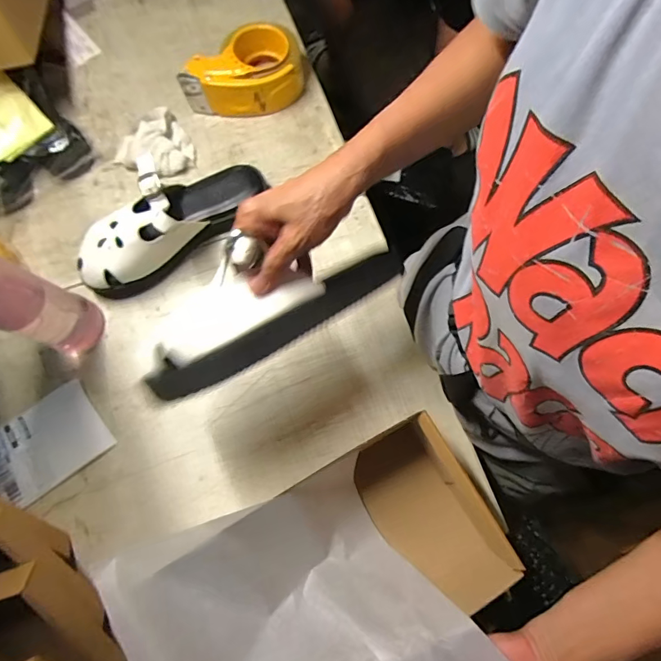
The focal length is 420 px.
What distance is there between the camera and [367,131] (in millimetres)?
324

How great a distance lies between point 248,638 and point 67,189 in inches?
23.81

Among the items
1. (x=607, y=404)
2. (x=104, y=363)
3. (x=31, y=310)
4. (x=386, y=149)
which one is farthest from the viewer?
(x=104, y=363)

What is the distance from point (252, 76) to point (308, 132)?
0.099 m

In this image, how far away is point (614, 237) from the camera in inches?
6.80

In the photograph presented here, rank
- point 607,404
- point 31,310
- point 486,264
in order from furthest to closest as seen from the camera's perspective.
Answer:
point 31,310 > point 486,264 > point 607,404

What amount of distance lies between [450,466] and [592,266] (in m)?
0.262

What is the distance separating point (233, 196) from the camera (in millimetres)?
568

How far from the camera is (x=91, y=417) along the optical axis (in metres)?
0.536

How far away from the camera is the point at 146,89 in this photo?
2.210 ft

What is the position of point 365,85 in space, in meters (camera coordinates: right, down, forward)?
(0.132, -0.872, 1.526)

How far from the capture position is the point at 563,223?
188mm

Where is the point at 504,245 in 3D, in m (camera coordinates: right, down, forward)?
(0.096, -0.046, 0.224)

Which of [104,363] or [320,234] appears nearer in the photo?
[320,234]

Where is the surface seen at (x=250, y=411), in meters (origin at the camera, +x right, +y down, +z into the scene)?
(-0.096, 0.101, 0.524)

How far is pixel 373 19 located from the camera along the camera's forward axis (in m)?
1.309

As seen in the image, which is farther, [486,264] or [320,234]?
[320,234]

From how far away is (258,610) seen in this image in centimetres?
39.1

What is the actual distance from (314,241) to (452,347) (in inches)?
6.49

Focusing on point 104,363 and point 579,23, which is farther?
point 104,363

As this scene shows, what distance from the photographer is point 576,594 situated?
1.081 ft

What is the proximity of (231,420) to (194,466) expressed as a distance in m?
0.068

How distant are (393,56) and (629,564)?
163.2cm
